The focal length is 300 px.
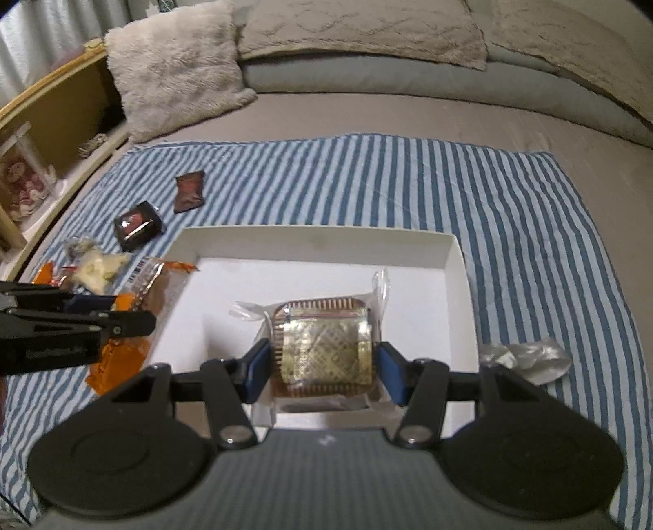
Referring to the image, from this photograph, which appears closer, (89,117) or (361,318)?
(361,318)

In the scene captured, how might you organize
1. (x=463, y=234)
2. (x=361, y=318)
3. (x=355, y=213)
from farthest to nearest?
(x=355, y=213), (x=463, y=234), (x=361, y=318)

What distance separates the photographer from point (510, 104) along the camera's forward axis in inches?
24.66

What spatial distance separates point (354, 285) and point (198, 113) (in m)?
0.68

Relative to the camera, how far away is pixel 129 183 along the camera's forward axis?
486 mm

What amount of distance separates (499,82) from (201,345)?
891mm

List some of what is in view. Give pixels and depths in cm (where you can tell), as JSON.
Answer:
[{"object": "white shallow box", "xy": [457, 261], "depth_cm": 24.9}, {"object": "clear-wrapped square brown cake", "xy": [323, 347]}, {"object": "dark square packet", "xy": [137, 226], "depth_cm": 38.3}, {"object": "silver wrapper", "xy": [527, 359], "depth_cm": 19.5}, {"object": "blue striped towel", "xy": [510, 212], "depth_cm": 31.5}, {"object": "brown sachet", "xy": [190, 192], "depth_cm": 44.1}]

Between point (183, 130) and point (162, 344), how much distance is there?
0.65 m

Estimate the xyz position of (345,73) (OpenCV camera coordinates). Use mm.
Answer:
(54, -553, 684)

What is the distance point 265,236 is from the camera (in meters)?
0.31

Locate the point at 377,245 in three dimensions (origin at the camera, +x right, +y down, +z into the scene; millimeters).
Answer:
(49, -33, 285)

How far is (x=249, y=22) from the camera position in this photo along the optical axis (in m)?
0.64

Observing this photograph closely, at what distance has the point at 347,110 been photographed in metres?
0.61

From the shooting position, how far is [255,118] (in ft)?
2.11

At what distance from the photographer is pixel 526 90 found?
0.58m

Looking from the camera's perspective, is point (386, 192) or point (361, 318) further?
point (386, 192)

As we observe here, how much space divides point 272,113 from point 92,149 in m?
0.54

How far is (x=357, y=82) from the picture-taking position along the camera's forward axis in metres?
0.69
